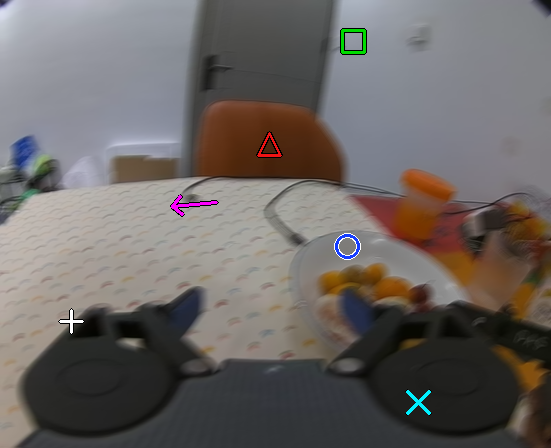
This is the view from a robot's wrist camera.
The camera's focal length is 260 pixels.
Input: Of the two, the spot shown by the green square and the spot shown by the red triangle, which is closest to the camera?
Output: the spot shown by the red triangle
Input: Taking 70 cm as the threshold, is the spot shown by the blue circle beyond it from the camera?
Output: nope
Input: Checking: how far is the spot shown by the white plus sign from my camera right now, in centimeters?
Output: 17.8 cm
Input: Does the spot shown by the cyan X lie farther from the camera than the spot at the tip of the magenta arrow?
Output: nope
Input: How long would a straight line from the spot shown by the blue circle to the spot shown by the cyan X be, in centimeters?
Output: 26.9 cm
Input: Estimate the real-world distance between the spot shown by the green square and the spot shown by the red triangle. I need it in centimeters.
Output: 108.4 cm
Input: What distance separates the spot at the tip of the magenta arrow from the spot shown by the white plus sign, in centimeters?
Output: 24.6 cm
